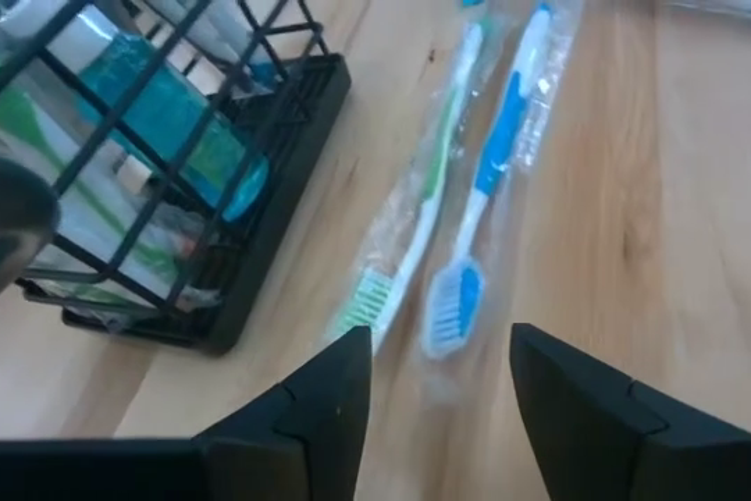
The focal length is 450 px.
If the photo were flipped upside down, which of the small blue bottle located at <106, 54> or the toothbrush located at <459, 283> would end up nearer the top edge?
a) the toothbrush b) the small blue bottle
a) the toothbrush
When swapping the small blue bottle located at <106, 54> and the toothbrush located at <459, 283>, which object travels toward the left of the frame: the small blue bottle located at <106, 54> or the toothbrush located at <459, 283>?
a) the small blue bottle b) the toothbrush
b) the toothbrush
